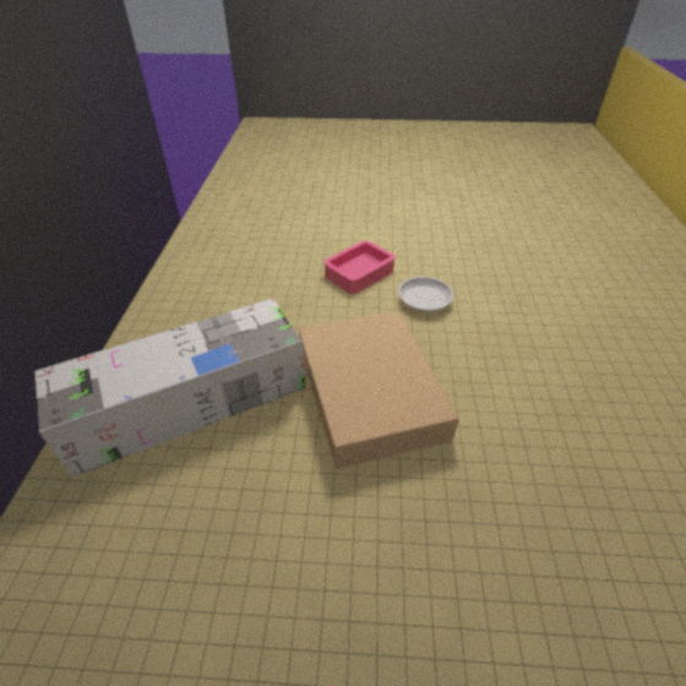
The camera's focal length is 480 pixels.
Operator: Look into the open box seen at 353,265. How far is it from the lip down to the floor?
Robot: 0.017 metres.
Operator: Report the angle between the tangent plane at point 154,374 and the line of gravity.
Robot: 90°.
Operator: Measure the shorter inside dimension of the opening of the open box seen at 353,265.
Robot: 0.049 metres.
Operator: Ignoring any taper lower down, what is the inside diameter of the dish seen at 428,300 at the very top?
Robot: 0.064 metres.
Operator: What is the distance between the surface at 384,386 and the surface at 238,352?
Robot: 0.141 metres.
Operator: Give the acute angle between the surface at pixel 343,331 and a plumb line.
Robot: 90°.
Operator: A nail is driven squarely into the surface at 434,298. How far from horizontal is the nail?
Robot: 90°.
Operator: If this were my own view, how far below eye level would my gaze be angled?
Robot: 43°.
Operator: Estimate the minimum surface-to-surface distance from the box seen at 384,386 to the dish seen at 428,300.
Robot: 0.039 metres.
